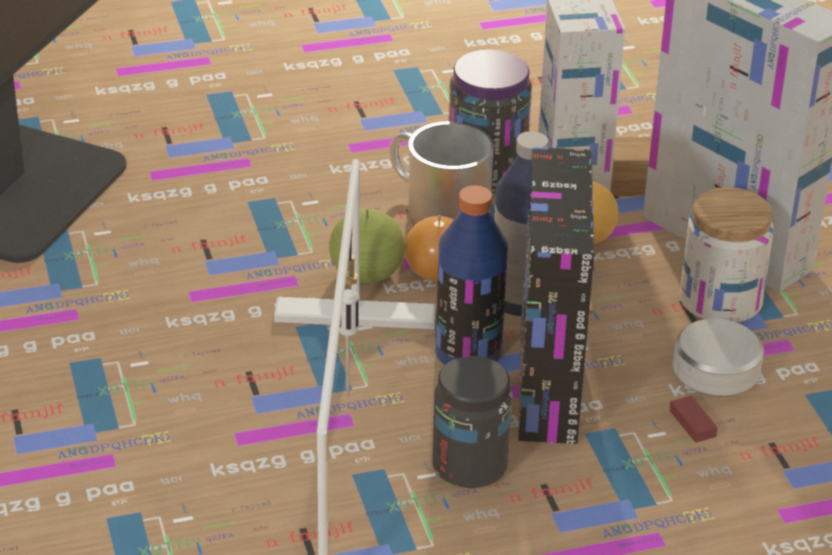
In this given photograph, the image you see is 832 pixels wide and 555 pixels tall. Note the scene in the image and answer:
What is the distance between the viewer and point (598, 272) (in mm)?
2150

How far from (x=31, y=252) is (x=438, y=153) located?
444 mm

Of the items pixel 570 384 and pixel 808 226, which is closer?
pixel 570 384

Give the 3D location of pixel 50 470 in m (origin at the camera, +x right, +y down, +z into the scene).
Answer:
(-0.334, 0.176, 1.891)

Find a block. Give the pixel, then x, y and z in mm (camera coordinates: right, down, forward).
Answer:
(693, 419), at (261, 133, 1948)

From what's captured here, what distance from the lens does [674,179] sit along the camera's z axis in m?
2.172

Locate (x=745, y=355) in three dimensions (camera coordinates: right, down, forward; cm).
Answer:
(31.7, 7.5, 198.9)

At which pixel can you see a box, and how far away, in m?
(582, 80), 2.157 m

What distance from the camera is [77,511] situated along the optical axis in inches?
72.78

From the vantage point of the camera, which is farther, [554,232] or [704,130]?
[704,130]

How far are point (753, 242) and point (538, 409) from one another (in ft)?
0.958

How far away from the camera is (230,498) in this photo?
6.123 ft

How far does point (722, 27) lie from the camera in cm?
203.2

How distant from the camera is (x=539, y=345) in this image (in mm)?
1865

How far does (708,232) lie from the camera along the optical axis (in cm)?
202.7

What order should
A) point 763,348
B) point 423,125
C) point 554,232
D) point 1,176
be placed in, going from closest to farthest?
point 554,232, point 763,348, point 1,176, point 423,125

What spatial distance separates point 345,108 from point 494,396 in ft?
2.176

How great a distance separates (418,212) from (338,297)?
0.416 metres

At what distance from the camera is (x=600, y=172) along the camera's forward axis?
2.231 meters
